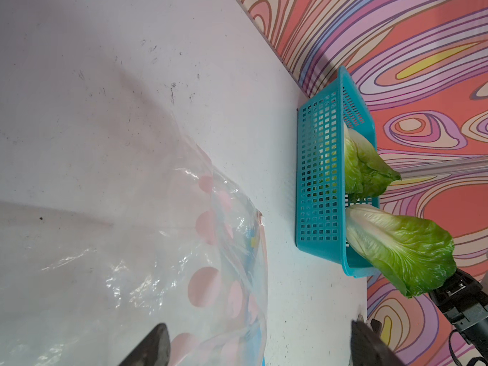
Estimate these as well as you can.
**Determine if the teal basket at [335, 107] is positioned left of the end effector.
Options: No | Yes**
No

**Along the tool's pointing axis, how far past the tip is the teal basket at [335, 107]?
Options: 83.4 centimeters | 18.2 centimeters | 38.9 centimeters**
38.9 centimeters

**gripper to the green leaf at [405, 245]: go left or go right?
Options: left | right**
right

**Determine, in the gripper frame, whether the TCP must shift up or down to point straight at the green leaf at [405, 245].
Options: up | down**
down

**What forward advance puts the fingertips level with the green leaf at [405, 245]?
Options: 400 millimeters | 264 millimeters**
264 millimeters

